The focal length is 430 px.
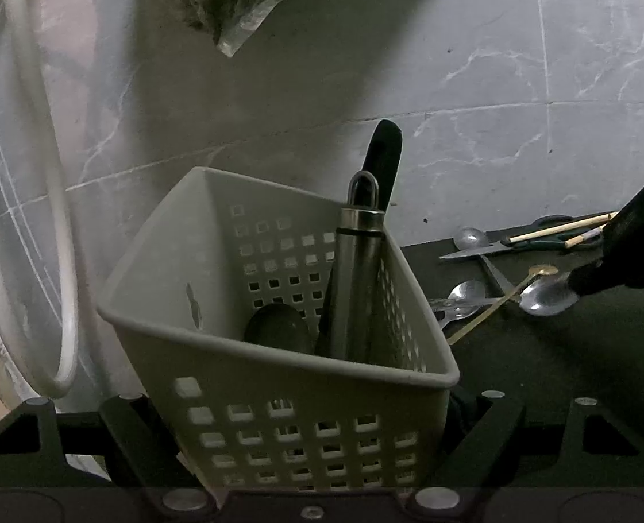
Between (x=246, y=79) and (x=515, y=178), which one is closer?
(x=246, y=79)

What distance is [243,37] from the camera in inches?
10.59

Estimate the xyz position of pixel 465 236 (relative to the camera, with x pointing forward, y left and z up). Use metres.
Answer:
(0.427, -0.148, 0.026)

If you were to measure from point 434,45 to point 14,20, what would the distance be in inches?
14.61

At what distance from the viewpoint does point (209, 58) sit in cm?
35.4

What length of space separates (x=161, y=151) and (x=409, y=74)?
0.823 feet

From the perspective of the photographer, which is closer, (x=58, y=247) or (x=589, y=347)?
(x=589, y=347)

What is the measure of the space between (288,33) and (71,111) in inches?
8.95

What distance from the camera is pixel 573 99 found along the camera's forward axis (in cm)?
39.4

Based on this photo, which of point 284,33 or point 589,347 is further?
point 284,33

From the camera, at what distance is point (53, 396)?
0.29m

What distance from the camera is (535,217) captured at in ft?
1.49

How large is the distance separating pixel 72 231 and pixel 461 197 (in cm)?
42.5

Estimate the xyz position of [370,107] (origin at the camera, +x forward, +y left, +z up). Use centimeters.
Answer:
(38.9, -4.7, 14.7)

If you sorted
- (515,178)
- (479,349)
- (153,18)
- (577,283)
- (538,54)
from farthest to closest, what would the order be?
(515,178), (538,54), (153,18), (479,349), (577,283)

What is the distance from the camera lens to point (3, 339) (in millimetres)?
233

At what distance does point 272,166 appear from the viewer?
0.41 metres

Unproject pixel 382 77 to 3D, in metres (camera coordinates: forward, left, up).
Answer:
(0.377, -0.058, 0.173)

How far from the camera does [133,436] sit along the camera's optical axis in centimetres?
7.8

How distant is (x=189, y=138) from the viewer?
38.7 centimetres

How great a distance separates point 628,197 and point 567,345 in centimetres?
31.8

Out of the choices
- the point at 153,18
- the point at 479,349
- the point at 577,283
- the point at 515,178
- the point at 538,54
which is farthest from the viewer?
the point at 515,178

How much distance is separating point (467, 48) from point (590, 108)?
17.0cm
